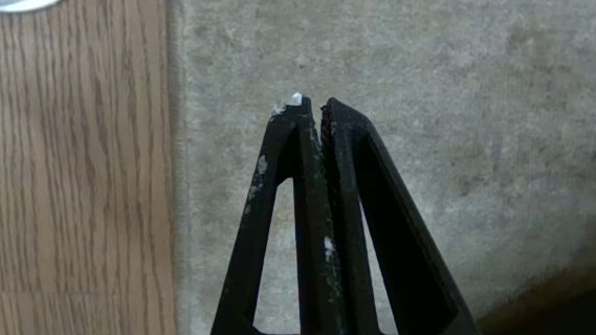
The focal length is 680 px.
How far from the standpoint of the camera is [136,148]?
0.476m

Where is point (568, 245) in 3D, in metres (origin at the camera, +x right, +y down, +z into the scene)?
(0.194, 0.056, 0.505)

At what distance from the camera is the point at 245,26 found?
0.446m

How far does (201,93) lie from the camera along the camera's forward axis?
45.8cm

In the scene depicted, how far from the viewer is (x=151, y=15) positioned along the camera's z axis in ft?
1.467

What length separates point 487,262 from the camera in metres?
0.507

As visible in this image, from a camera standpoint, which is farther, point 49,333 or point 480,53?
point 49,333

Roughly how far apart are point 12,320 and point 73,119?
17.3cm

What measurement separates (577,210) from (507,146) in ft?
0.240

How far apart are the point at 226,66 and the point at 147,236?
14.1 centimetres

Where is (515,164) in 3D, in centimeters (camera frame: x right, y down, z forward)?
(15.1, -0.2, 48.5)

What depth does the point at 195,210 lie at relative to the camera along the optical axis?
485mm

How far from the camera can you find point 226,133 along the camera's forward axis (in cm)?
46.9

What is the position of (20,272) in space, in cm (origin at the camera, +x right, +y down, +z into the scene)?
(-21.0, 7.9, 50.6)

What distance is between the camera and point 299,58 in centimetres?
45.5

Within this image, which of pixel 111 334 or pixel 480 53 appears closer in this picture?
pixel 480 53

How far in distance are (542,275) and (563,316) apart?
0.161 ft

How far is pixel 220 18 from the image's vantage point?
443mm

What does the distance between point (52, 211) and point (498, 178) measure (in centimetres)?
32.0

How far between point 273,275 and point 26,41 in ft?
0.781
